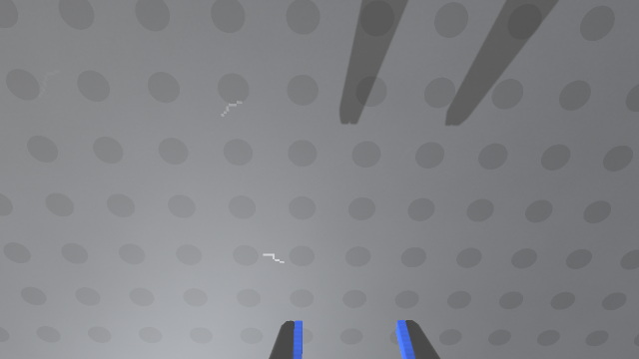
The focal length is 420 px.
[INFO] pixel 261,139 depth from viewpoint (centimetres): 12
[INFO] pixel 227,112 distance from viewpoint (centimetres): 12
[INFO] pixel 252,252 distance from lens (centimetres): 14
[INFO] 3D dist pixel 25,181 to pixel 408,146 (centimetres): 12
[INFO] pixel 408,146 depth (from camera) (centimetres): 12
[INFO] pixel 25,181-pixel 437,301 closer to camera: pixel 25,181
[INFO] 3D distance between pixel 437,301 and pixel 227,112 (centimetres): 10
[INFO] pixel 193,248 camera depth (centimetres): 14
